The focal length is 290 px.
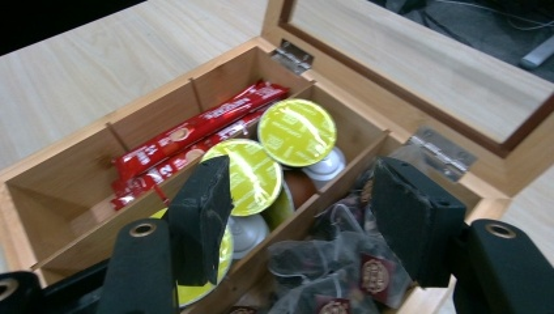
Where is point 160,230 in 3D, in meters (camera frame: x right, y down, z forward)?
(-0.026, 0.017, 0.064)

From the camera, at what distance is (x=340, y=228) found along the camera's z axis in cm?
17.8

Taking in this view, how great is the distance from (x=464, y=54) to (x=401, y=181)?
1.254 ft

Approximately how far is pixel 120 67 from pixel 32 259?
0.899 feet

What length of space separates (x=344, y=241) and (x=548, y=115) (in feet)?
0.407

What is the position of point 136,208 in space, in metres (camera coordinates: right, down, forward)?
(-0.083, 0.031, 0.168)

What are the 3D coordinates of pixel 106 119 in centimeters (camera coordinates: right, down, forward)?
(-12.2, -2.7, 20.3)

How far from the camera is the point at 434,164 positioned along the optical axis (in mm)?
181

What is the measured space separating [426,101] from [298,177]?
99 millimetres

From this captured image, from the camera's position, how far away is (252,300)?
19.1 centimetres

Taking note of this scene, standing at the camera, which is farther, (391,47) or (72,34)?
(72,34)

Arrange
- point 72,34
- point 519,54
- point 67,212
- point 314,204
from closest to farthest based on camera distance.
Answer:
1. point 314,204
2. point 67,212
3. point 72,34
4. point 519,54

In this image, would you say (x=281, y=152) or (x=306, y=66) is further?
(x=306, y=66)

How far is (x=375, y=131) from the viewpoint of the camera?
20.0 cm

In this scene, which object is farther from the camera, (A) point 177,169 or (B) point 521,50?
(B) point 521,50

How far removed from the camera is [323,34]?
38.8cm

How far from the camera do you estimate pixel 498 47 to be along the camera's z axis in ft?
4.492

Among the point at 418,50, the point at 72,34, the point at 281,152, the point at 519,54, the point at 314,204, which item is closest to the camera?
the point at 314,204

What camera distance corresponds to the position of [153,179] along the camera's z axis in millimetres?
202

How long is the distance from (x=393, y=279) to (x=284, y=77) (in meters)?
0.175

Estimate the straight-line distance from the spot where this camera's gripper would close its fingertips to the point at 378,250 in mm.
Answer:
73

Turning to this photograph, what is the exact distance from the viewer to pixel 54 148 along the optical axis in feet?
0.624

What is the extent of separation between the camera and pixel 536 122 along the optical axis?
14.9 centimetres

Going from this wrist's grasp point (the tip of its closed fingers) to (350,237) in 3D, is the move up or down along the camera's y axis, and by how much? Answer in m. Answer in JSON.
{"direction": "down", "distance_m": 0.040}

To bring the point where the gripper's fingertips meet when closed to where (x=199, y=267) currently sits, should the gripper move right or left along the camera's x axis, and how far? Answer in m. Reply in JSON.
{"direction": "left", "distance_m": 0.027}

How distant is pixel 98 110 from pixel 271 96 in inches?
8.11

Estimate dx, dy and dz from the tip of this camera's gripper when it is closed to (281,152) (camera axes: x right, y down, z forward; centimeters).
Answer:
(-0.5, -0.9, 7.6)
